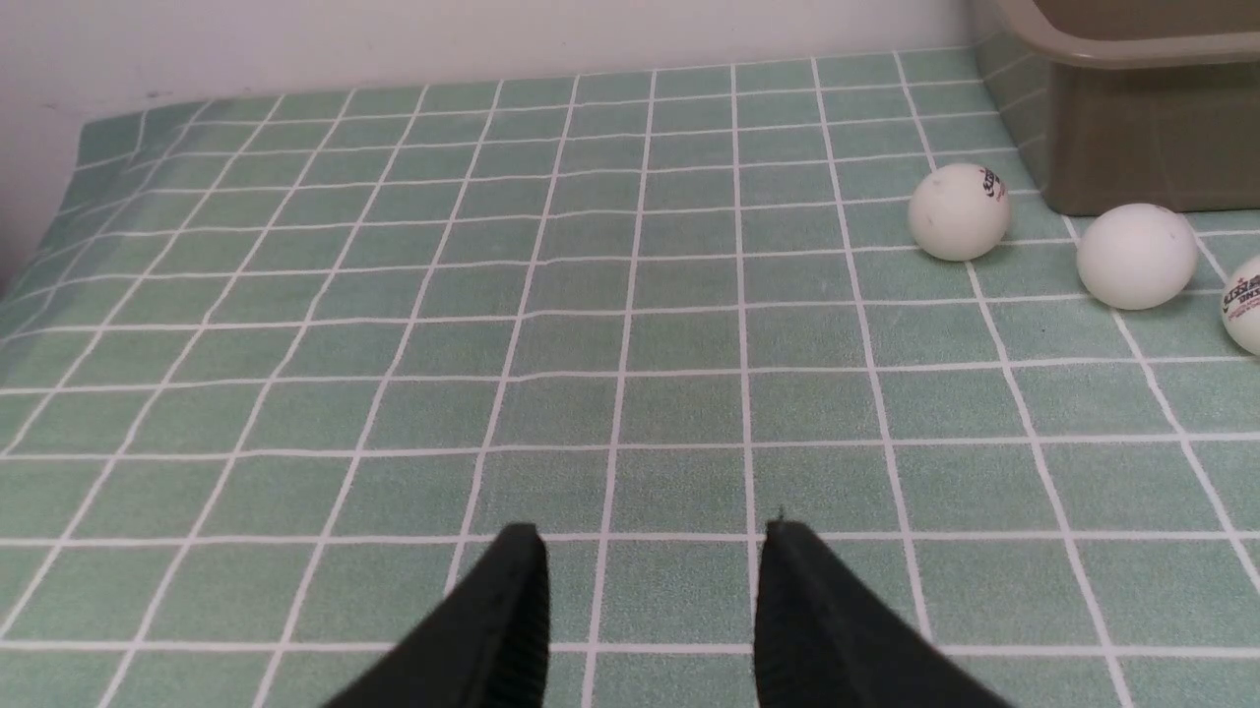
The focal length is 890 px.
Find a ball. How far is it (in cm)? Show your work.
Location: (959, 211)
Edge pixels: (959, 163), (959, 262)
Span in the image = 262 - 163 = 99 px
Real span: about 4.0 cm
Depth = focal length * real span / span in the image = 890 * 4.0 / 99 = 36.0 cm
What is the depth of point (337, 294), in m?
0.407
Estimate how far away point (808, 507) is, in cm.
29.7
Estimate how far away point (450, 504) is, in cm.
31.1
